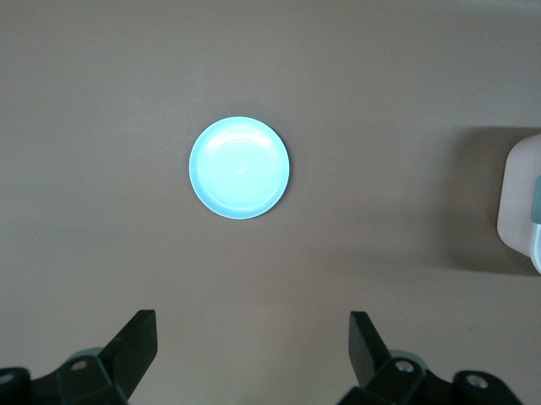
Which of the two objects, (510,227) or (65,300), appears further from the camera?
(65,300)

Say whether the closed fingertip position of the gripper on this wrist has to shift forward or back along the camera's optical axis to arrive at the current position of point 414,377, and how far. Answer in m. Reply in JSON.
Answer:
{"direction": "back", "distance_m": 0.065}

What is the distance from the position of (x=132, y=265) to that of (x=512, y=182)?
2.309 feet

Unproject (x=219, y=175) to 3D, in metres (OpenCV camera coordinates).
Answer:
(-0.101, -0.057, 0.613)

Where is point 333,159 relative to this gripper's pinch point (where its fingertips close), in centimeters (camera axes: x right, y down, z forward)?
(11.9, -14.6, 42.9)

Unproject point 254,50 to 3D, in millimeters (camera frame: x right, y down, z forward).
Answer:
(-34, -280, 584)

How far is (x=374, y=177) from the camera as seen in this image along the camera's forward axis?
1.936 feet

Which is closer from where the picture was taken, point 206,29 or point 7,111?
point 206,29

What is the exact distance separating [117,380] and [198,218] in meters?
0.526

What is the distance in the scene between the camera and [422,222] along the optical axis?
0.591 m

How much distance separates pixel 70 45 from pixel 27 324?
588 millimetres

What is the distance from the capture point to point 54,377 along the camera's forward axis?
0.103 metres

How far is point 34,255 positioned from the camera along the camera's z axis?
2.232 ft

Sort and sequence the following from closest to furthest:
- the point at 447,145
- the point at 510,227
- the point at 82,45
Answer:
the point at 510,227
the point at 447,145
the point at 82,45

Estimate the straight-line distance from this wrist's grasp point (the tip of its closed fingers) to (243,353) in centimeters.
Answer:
55.2

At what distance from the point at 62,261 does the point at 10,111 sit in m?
0.316

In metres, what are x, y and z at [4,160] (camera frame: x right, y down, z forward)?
(-0.546, -0.092, 0.660)

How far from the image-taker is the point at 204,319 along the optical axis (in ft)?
2.162

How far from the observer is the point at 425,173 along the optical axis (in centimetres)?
58.0

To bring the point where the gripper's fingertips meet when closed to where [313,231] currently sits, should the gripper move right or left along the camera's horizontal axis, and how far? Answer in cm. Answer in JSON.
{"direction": "right", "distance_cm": 8.5}

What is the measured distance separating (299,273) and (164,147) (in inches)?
13.93

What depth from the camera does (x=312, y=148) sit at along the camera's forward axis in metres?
0.595

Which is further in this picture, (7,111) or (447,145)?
(7,111)

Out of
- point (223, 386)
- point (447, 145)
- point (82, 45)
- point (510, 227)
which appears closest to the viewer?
point (510, 227)

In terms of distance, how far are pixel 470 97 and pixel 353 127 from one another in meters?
0.202

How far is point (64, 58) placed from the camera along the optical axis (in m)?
0.621

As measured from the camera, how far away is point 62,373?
0.334 ft
